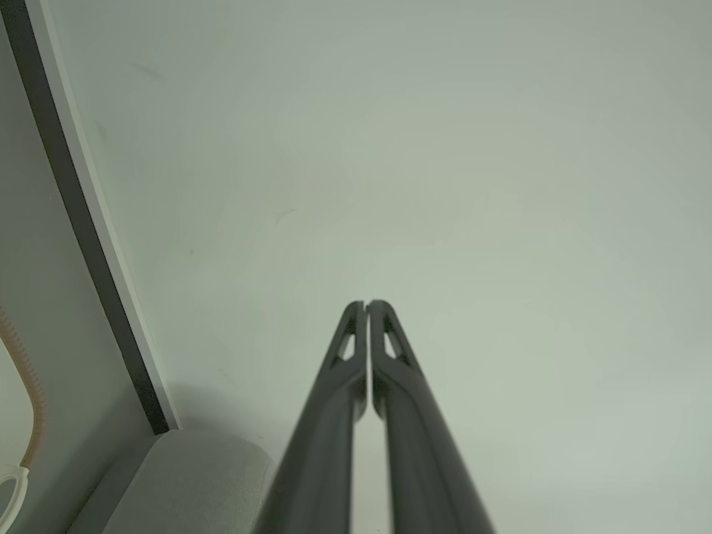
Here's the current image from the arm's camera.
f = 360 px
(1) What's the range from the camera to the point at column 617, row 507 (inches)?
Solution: 37 in
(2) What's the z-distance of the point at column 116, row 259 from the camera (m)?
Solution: 0.64 m
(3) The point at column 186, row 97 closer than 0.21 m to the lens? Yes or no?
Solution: No
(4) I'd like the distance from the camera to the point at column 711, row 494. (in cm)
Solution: 90 cm
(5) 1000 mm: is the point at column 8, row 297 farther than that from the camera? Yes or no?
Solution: No
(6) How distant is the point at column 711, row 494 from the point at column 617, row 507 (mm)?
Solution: 256 mm
